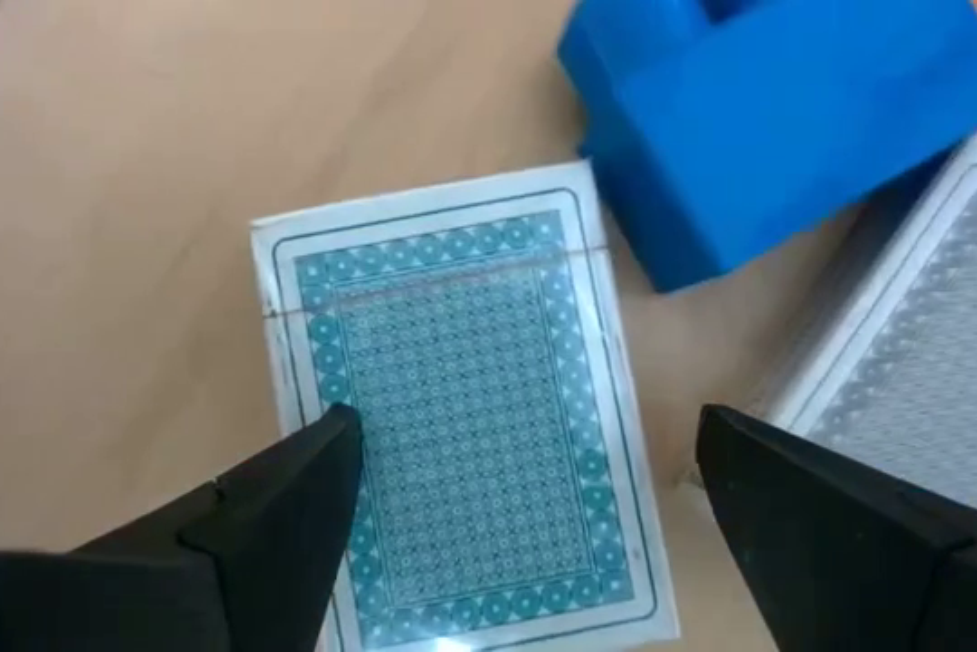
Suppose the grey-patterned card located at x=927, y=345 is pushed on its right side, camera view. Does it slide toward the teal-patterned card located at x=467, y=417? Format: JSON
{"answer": "yes"}
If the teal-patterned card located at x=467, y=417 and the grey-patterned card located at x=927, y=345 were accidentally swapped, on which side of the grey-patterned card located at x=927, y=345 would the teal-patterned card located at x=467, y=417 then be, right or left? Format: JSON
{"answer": "right"}
